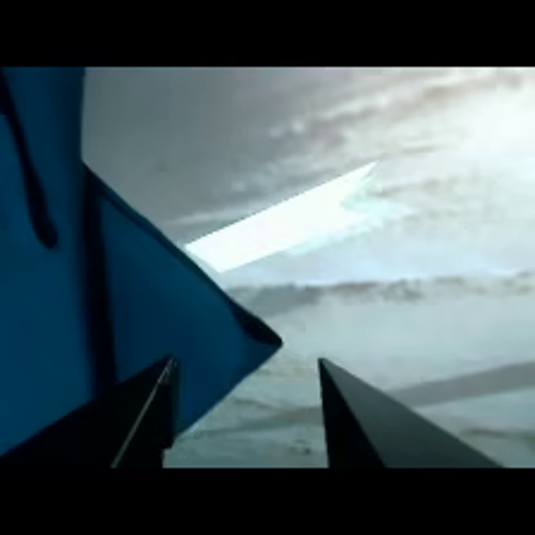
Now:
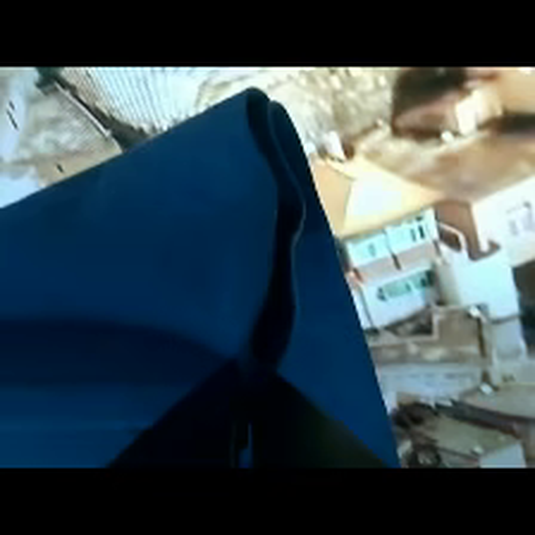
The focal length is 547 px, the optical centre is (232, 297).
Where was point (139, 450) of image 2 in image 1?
on the gripper
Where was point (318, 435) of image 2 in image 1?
on the gripper
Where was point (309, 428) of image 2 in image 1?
on the gripper
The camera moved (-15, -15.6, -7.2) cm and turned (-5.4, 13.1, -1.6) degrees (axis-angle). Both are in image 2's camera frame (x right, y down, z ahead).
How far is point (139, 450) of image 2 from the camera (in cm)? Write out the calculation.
In image 1: it moves with the camera, so can't triangulate
Depth by eye ≈ 10.5 cm
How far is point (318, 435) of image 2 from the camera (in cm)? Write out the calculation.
In image 1: it moves with the camera, so can't triangulate
Depth by eye ≈ 11.1 cm
